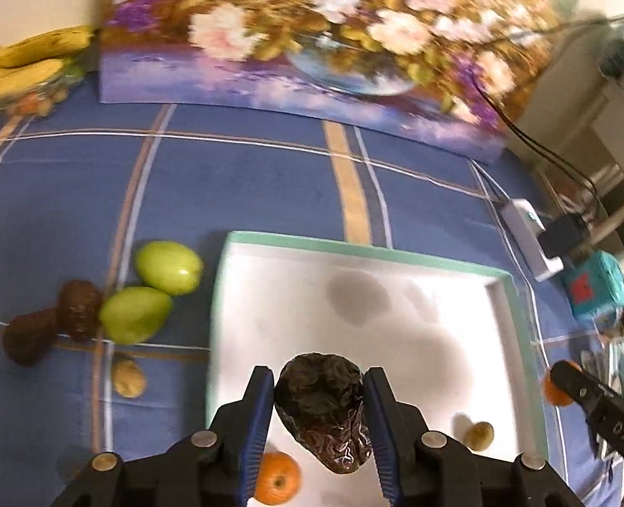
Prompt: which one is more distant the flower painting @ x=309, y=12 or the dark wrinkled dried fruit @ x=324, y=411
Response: flower painting

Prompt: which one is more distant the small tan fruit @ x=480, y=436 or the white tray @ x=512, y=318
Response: white tray

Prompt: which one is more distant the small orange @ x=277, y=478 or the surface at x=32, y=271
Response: surface at x=32, y=271

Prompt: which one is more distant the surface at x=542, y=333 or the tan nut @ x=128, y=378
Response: surface at x=542, y=333

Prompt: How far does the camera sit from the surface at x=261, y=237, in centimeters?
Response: 25.3

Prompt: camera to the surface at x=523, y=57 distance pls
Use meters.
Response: 0.346

